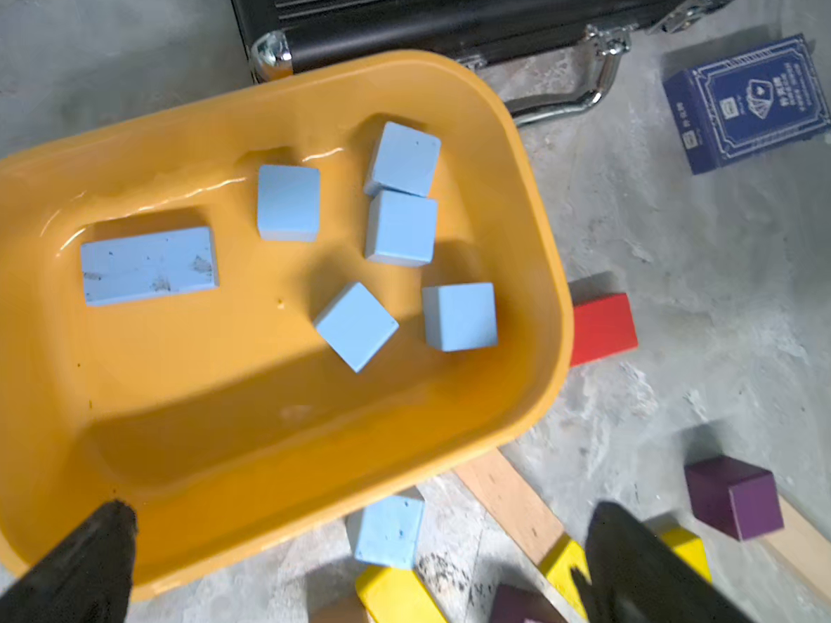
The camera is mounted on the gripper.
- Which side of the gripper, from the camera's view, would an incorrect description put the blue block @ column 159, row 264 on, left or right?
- Right
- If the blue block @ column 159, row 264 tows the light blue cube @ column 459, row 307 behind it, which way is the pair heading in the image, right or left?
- Left
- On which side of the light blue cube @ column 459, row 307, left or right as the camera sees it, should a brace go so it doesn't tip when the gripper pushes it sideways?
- Right
